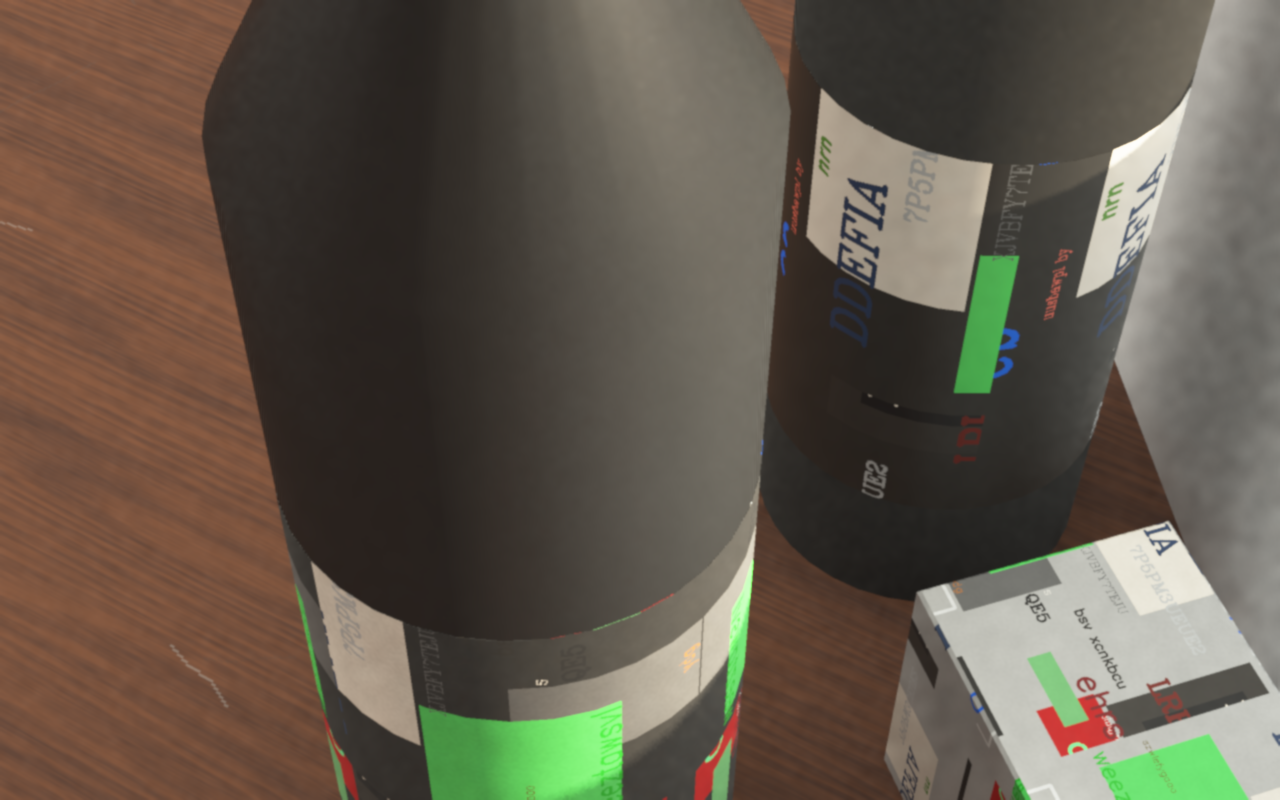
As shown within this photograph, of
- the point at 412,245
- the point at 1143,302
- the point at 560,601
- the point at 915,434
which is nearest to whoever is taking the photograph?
the point at 412,245

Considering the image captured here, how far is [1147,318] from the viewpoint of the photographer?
54.6 cm

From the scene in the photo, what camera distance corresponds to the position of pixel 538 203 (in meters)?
0.261

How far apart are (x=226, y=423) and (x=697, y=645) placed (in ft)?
0.808

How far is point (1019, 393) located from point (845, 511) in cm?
6.4

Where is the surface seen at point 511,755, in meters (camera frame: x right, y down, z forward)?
(-0.023, 0.064, 0.352)

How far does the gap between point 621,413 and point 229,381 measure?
304mm

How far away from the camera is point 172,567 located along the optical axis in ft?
1.722

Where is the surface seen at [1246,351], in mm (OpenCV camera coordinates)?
(148, -12, 479)

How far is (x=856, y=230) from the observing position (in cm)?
43.2

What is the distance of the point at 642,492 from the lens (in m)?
0.305

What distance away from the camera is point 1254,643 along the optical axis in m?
0.490

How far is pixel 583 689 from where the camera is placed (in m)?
0.339

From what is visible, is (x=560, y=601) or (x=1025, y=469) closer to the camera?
(x=560, y=601)

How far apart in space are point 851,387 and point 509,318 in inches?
8.38

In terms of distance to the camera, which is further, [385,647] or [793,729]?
[793,729]

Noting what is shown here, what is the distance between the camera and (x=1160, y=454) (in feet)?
1.788

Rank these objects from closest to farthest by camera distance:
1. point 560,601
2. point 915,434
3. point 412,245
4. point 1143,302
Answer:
point 412,245
point 560,601
point 915,434
point 1143,302

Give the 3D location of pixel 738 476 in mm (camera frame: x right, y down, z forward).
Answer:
(16, 13, 328)

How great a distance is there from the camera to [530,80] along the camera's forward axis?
0.838ft

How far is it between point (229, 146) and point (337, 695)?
127 mm

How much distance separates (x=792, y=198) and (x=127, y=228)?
25.0 cm
